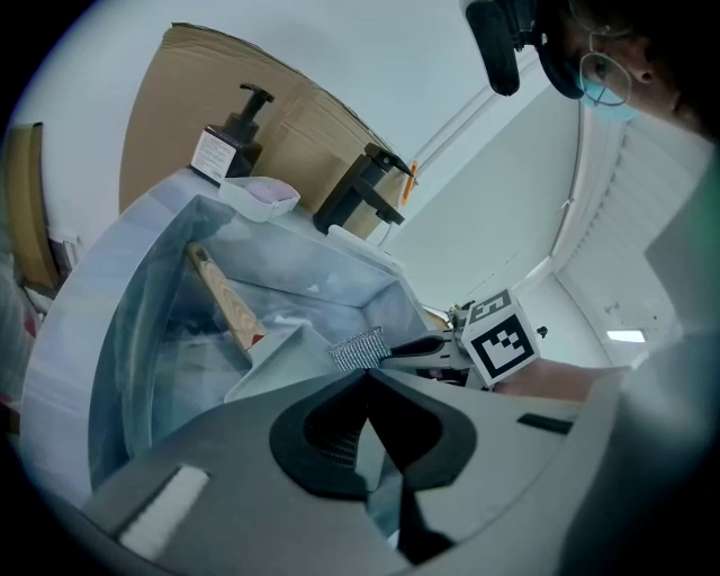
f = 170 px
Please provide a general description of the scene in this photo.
The view shows a basin with a marbled finish, containing an item with a wooden handle, while a gripper's dark jaws appear in the foreground. Dark pump-style containers and a small dish stand along the rim, with a sheet of cardboard behind them. A person wearing glasses and a face mask is partly visible at the upper right, and a cube bearing black-and-white markers is attached to another tool.
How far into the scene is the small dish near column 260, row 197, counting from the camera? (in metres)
0.181 meters.
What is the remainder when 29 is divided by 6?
The remainder is 5.
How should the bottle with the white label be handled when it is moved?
Grasp its body upright, avoiding the pump.
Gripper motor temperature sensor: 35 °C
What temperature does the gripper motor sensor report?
35 °C
